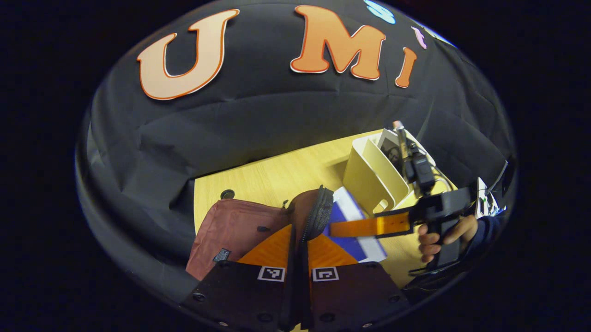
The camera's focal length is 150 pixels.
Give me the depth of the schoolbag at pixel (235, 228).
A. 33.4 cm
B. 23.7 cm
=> A. 33.4 cm
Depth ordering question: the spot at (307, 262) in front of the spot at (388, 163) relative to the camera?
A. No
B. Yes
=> B. Yes
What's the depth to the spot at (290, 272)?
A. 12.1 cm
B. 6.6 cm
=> B. 6.6 cm
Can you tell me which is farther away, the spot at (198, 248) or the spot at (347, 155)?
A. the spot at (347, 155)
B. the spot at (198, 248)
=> A. the spot at (347, 155)
